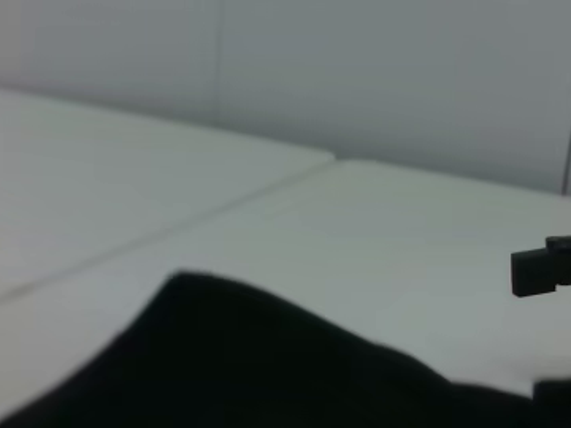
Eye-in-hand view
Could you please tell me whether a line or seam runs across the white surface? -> Yes, it does.
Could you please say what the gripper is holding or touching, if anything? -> Nothing can clearly be seen in the gripper's grasp, though much of it may be out of view.
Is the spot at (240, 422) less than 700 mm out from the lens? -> yes
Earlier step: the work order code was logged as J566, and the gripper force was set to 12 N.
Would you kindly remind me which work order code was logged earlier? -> The work order code logged earlier was J566.
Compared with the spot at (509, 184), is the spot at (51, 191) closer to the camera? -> yes
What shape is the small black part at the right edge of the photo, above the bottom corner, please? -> Blocky and roughly rectangular.
